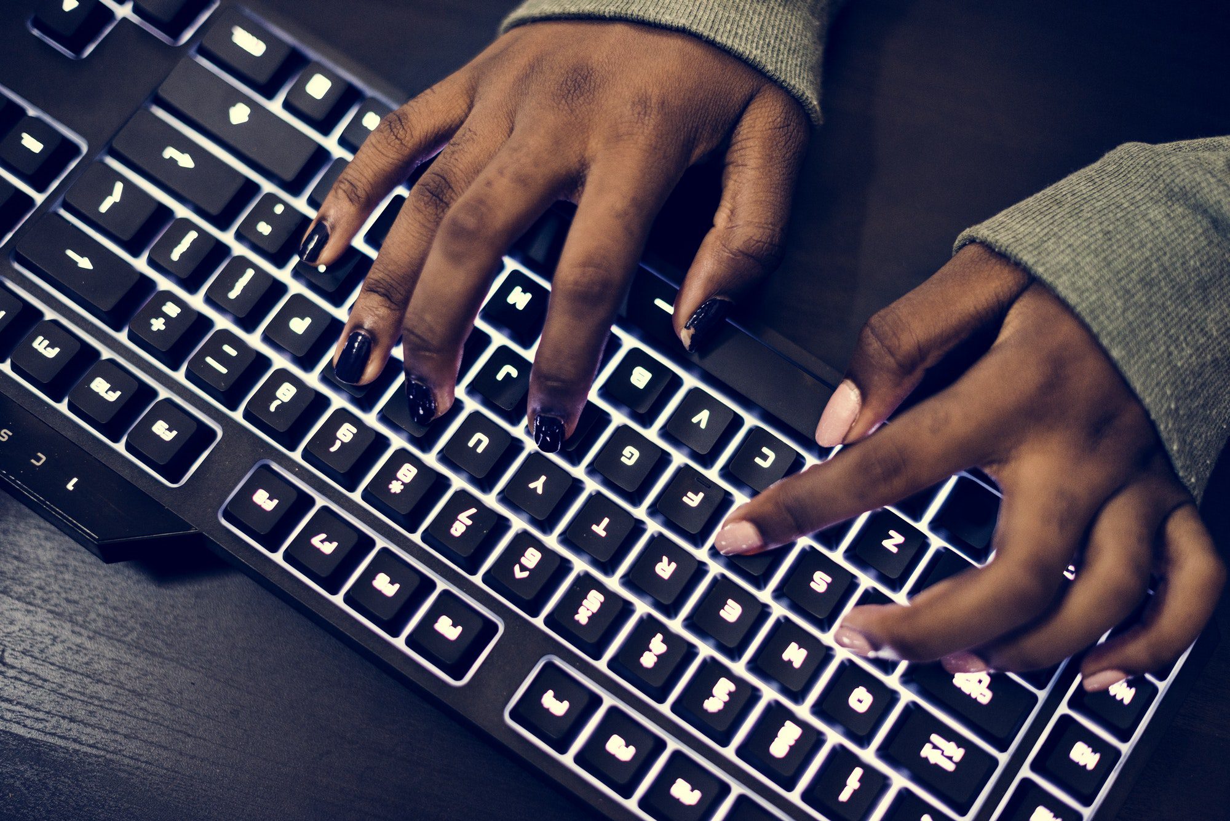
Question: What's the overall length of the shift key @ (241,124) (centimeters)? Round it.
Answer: ~5 cm.

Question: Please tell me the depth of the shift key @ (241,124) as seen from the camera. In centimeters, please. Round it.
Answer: ~28 cm.

